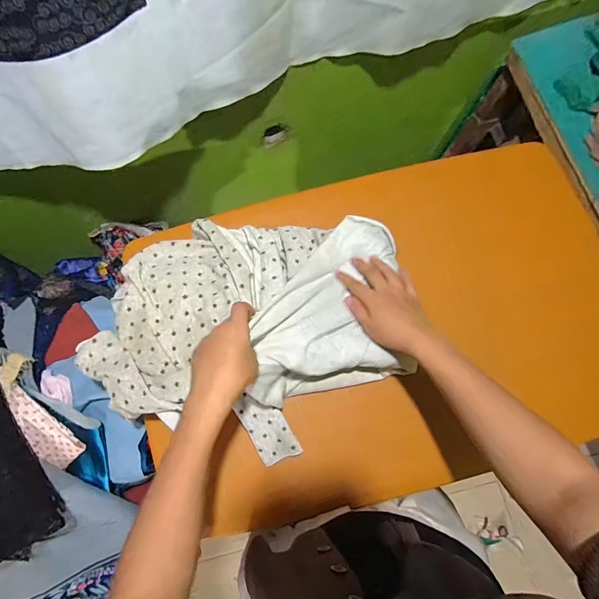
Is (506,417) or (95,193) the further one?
(95,193)

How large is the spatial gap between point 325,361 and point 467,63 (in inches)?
36.19

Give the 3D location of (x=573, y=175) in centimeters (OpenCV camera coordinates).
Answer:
(53.0, -23.8, 84.2)

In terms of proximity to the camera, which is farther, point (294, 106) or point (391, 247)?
point (294, 106)

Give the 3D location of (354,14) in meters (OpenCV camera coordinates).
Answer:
(0.092, -0.515, 0.755)

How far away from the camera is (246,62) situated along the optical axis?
73.7cm

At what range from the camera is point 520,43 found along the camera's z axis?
863mm

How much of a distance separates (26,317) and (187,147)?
54.2 cm

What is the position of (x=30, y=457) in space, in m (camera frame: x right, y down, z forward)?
(-0.457, 0.269, 0.565)

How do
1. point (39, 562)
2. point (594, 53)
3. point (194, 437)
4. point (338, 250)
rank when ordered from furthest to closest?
point (594, 53) → point (39, 562) → point (338, 250) → point (194, 437)

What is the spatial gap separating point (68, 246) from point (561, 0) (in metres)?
1.397

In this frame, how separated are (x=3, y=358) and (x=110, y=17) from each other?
551 millimetres

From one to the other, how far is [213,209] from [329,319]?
751mm

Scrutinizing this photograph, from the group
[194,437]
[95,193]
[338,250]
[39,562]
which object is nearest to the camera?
[194,437]

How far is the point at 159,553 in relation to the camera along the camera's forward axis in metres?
0.288

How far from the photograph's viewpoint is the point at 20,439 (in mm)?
562

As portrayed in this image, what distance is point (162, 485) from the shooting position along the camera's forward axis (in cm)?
31.4

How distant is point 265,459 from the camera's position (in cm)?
50.1

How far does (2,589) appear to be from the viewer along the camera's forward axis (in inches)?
25.37

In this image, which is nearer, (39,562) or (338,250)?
(338,250)

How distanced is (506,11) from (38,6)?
2.884ft

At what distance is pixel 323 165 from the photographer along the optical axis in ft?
3.904

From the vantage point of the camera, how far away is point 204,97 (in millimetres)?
743
